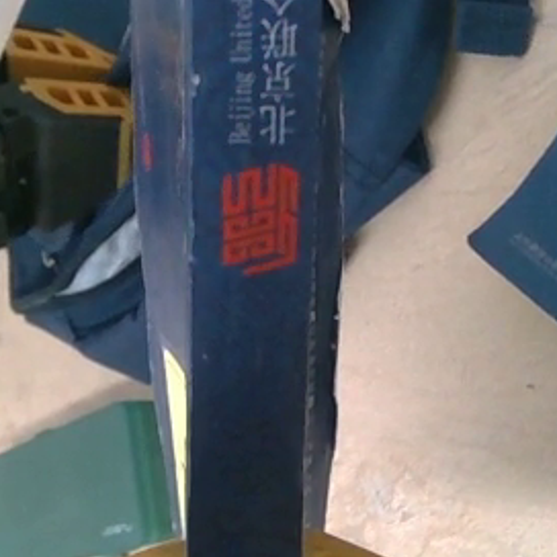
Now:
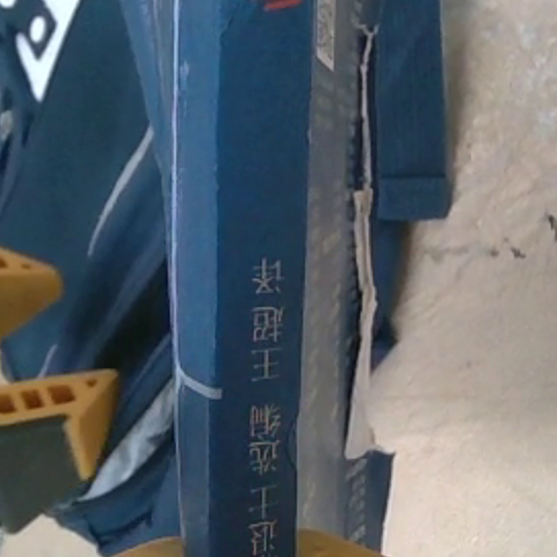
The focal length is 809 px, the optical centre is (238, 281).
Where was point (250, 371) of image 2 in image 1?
moved
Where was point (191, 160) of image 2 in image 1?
moved
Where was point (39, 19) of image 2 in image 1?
out of view
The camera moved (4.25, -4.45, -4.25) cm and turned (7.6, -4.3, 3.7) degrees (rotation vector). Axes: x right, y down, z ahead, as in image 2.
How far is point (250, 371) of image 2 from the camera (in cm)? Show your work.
Same point in image 1: it moved, so can't triangulate
Depth by eye ≈ 6.8 cm
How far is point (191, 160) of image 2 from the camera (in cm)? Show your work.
Same point in image 1: it moved, so can't triangulate
Depth by eye ≈ 6.5 cm
